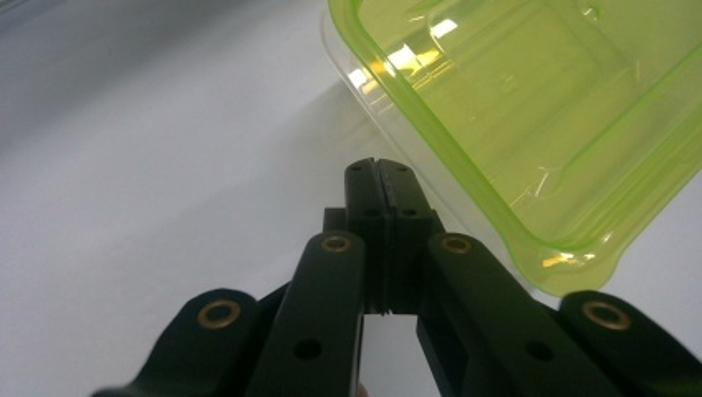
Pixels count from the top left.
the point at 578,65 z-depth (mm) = 167
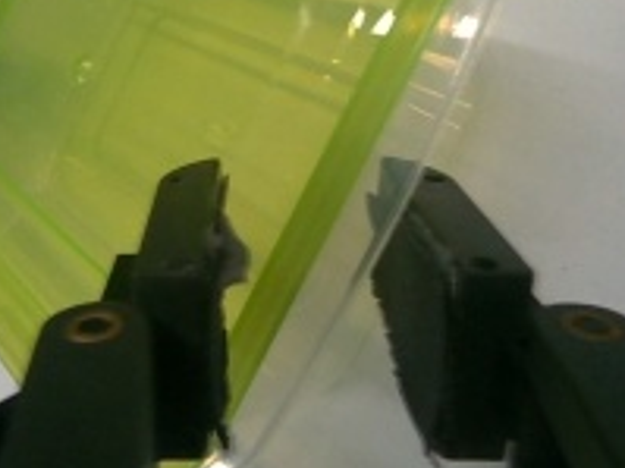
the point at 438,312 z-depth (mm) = 77
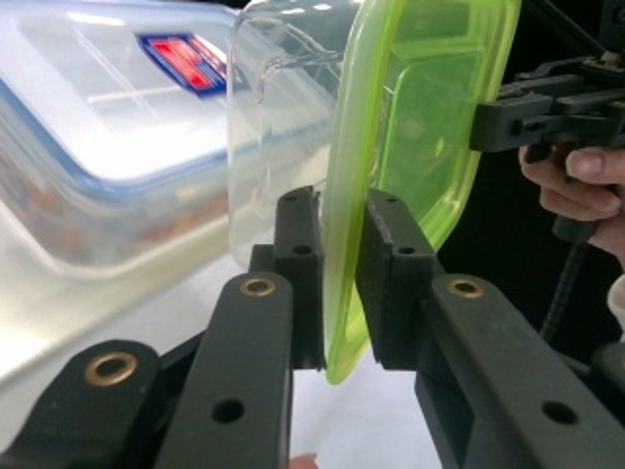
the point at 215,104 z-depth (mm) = 209
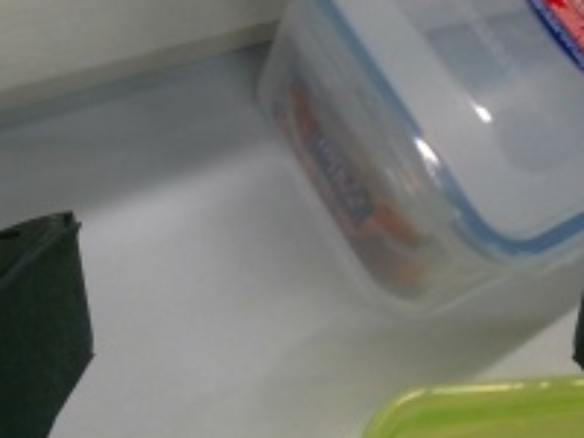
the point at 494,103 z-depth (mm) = 189
